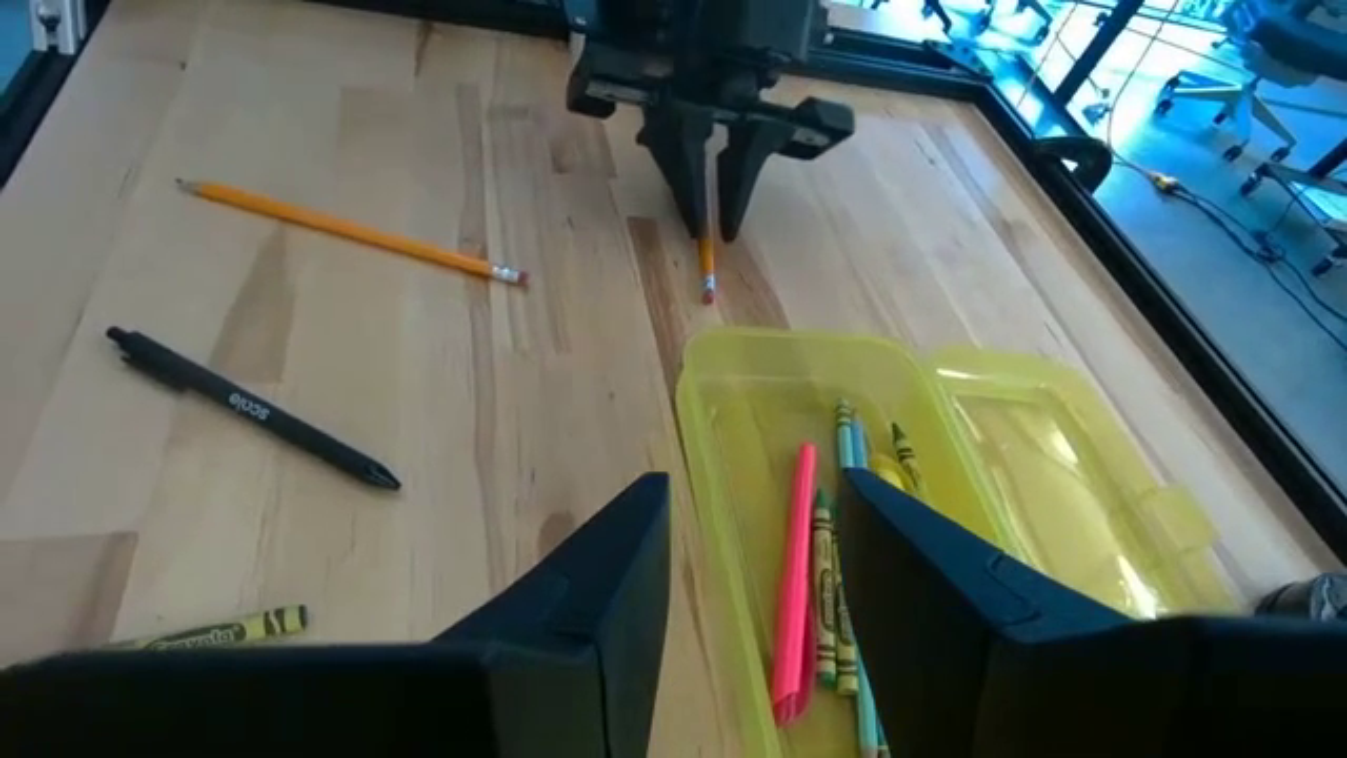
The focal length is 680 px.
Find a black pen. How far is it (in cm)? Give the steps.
Location: (148, 356)
Opposite edges: (107, 335), (397, 489)
Apparent size = √((397 - 107)² + (489 - 335)²) = 328 px
True size ≈ 14.5 cm
Depth = focal length · true size / apparent size = 680 · 14.5 / 328 = 30.1 cm
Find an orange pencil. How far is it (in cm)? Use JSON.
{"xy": [222, 192], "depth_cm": 36.4}
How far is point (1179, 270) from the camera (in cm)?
253.0
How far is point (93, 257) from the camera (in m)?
0.321
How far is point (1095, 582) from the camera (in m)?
0.362
